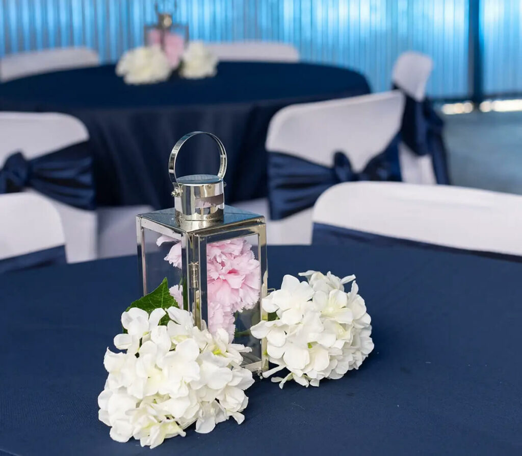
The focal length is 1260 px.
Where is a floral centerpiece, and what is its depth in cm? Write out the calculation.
Location: (209, 360)
Opposite edges: (98, 397), (361, 299)
Size in the image = √((361 - 98)² + (397 - 299)²) = 281 px
Actual size ≈ 30.9 cm
Distance from the camera = focal length · actual size / size in the image = 1260 · 30.9 / 281 = 138.6 cm
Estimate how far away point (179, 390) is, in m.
1.32
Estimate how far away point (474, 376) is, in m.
1.50
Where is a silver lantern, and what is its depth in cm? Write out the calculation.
Location: (207, 255)
Opposite edges: (172, 152), (259, 372)
Size in the image = √((259 - 172)² + (372 - 152)²) = 237 px
Actual size ≈ 27.5 cm
Distance from the camera = focal length · actual size / size in the image = 1260 · 27.5 / 237 = 146.2 cm
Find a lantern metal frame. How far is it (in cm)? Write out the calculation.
Location: (199, 255)
Opposite edges: (161, 210), (267, 366)
Size in the image = √((267 - 161)² + (366 - 210)²) = 189 px
Actual size ≈ 21.7 cm
Distance from the camera = focal length · actual size / size in the image = 1260 · 21.7 / 189 = 144.7 cm
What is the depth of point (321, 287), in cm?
147.2
